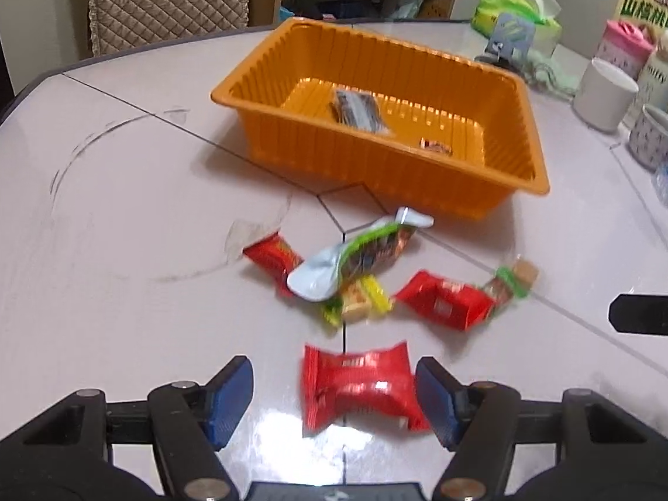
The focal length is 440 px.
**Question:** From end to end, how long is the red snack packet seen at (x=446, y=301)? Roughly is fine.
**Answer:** Around 2 inches

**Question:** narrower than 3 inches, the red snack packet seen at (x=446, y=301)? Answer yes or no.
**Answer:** Yes

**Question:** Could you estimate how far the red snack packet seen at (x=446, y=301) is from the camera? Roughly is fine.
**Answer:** Around 11 inches

